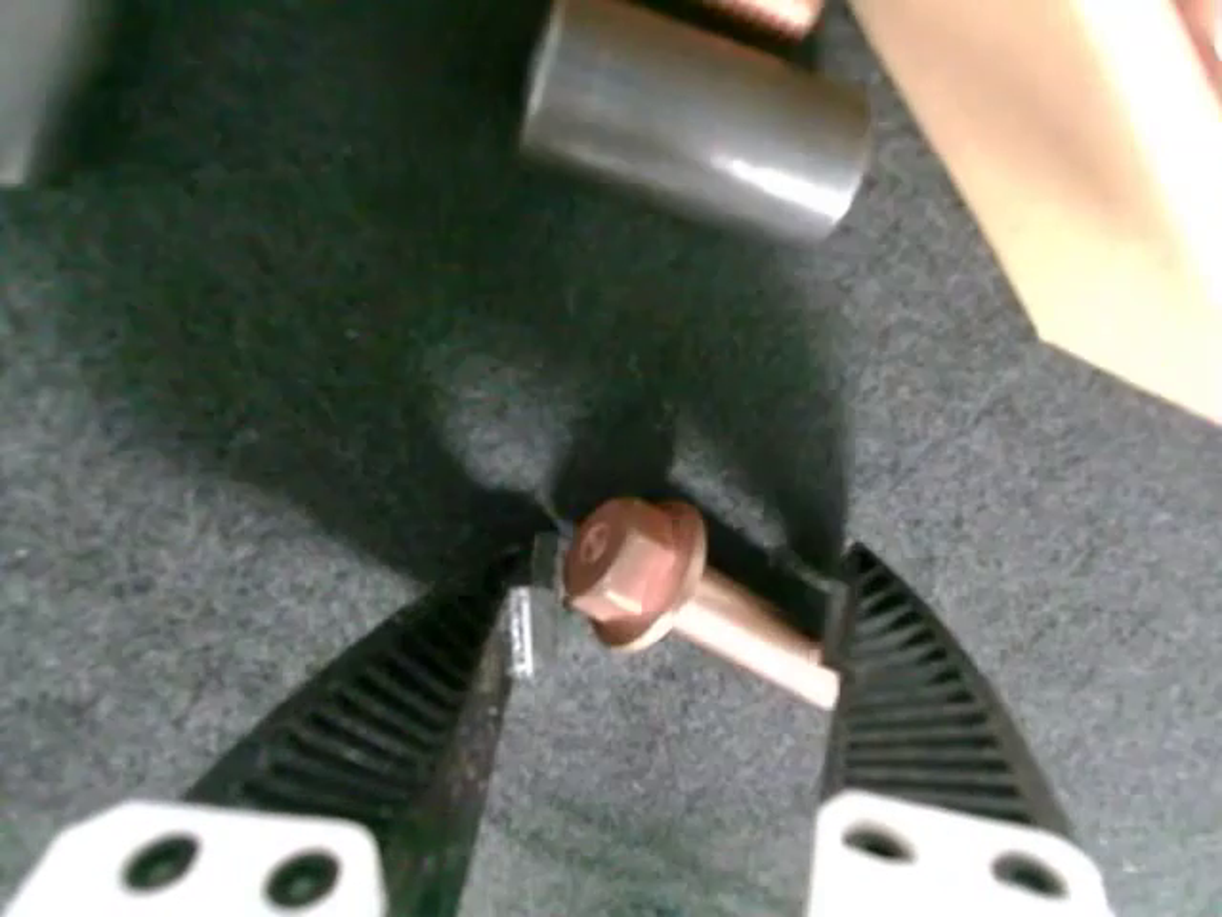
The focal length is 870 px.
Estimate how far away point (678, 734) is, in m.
0.121
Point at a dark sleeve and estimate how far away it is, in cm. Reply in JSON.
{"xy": [692, 119], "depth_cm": 8.5}
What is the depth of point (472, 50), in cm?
9.0
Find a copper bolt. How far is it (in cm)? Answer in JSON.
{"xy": [659, 583], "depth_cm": 10.1}
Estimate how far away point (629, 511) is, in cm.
10.3
